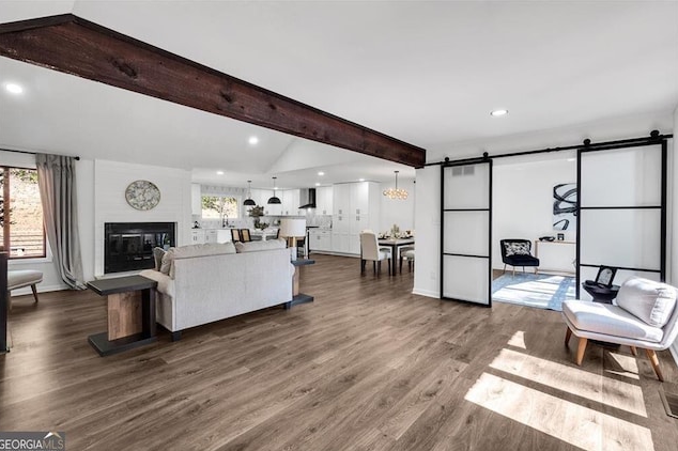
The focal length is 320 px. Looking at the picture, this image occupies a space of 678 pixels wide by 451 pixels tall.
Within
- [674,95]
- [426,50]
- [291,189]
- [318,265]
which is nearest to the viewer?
[426,50]

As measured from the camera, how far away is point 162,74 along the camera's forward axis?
86.1 inches

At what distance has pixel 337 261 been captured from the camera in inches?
362

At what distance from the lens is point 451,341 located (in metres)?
3.37

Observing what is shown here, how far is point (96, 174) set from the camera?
235 inches

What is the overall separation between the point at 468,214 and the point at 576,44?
3046 mm

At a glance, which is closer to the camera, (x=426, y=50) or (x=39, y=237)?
(x=426, y=50)

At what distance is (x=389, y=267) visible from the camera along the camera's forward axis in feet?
23.2

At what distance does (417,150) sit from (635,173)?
2.66 meters

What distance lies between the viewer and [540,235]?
24.5 ft

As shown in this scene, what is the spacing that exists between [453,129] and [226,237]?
28.1ft

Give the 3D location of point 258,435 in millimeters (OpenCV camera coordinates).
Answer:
(-485, 1262, 1907)

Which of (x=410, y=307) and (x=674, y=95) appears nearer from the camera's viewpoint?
(x=674, y=95)

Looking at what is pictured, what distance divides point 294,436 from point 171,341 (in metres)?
2.08

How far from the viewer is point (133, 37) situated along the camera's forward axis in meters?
2.01

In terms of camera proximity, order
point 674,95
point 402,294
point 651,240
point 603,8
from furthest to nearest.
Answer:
point 402,294
point 651,240
point 674,95
point 603,8

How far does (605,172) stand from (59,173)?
27.0ft

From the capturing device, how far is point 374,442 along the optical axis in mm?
1850

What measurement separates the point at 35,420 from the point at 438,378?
2797mm

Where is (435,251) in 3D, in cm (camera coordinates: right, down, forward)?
(160, 43, 527)

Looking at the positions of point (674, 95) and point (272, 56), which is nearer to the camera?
point (272, 56)

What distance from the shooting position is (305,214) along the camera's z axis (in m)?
11.5

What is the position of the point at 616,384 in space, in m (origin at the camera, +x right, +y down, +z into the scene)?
(2.21, 1.27, 2.53)
